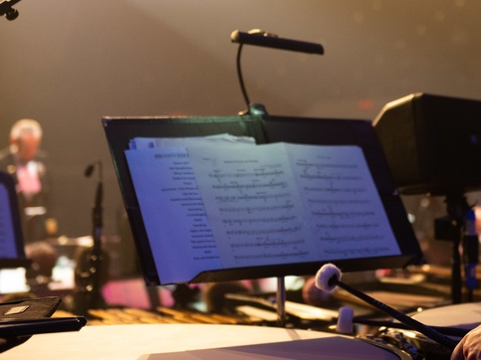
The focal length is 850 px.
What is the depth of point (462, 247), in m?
2.98
